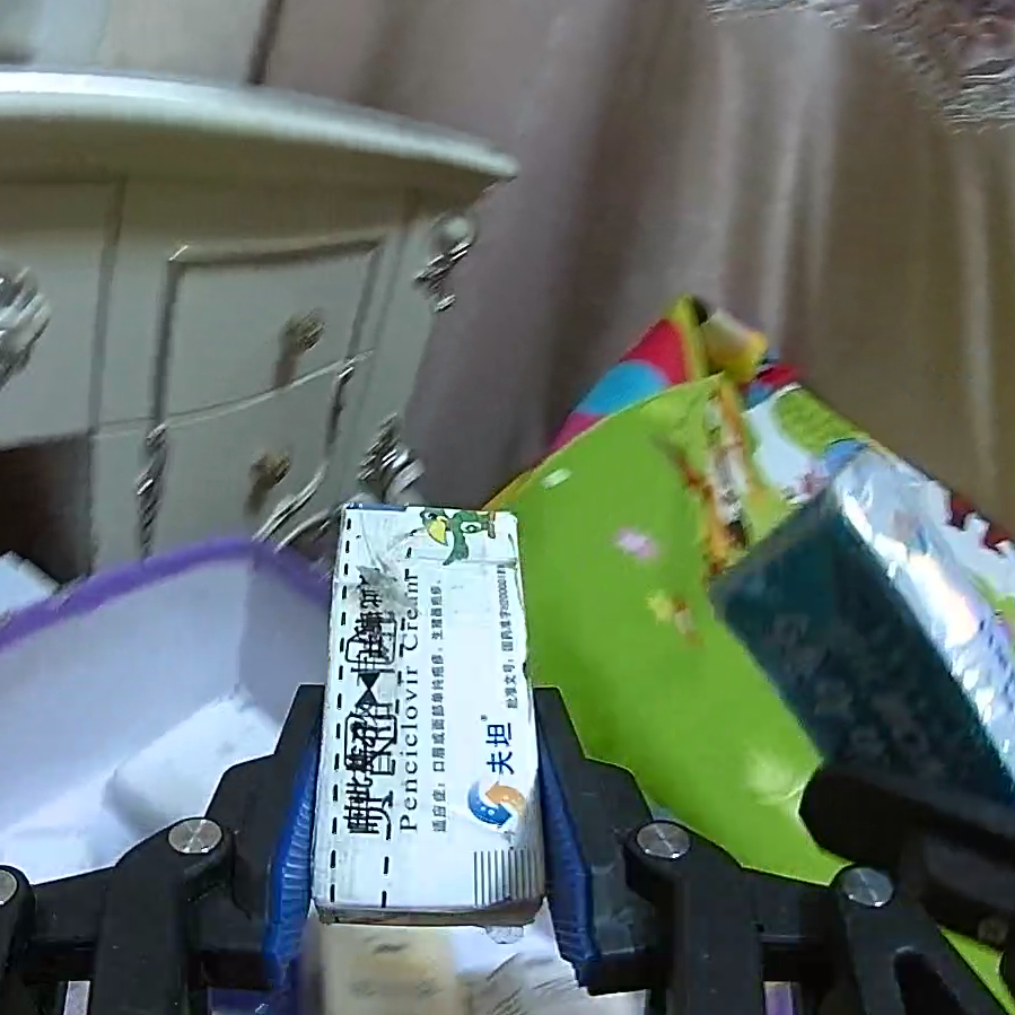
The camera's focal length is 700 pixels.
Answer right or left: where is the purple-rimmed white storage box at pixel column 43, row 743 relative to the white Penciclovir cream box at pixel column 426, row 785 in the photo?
left
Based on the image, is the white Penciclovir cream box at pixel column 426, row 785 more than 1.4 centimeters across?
yes
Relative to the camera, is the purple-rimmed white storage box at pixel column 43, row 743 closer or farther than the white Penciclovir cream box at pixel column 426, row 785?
farther
